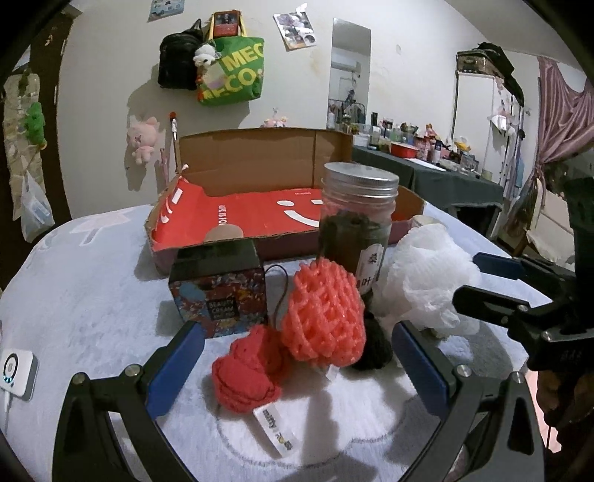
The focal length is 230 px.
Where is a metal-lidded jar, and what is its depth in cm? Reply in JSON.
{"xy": [359, 194], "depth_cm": 13.8}
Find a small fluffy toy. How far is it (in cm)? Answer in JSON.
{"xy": [143, 132], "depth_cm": 84.2}
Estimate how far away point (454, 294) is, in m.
0.115
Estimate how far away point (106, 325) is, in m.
0.157
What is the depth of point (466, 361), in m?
0.148
